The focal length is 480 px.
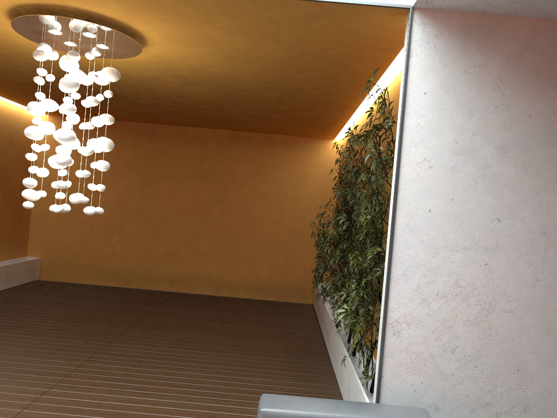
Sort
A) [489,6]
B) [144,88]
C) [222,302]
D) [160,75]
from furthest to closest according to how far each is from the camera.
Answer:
[222,302] → [144,88] → [160,75] → [489,6]

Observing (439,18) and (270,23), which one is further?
(270,23)

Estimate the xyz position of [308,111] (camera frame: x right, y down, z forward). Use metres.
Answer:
(0.40, -1.30, 6.48)

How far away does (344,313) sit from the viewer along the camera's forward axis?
3.14 meters

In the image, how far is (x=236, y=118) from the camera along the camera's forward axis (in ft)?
24.4

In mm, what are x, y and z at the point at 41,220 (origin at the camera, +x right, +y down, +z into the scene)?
(-4307, 203, 8770)

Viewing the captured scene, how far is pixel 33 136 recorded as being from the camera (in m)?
3.73

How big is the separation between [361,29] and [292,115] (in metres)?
3.43

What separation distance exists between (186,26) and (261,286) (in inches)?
228

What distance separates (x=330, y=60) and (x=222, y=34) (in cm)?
98

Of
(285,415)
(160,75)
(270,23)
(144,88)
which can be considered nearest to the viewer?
(285,415)

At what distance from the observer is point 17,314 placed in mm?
6232

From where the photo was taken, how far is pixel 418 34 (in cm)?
301

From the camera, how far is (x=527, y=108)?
3.00 metres

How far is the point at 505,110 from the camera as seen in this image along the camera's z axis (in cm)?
300

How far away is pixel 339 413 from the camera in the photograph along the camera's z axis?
2466 mm

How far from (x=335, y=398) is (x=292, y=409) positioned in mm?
2066

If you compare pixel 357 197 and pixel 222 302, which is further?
pixel 222 302

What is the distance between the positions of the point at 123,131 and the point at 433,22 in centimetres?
688

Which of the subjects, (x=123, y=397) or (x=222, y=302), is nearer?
(x=123, y=397)

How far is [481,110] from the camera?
3007 mm

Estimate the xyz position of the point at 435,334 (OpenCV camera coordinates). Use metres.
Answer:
(0.98, 0.78, 3.01)

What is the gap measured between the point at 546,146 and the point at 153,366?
154 inches
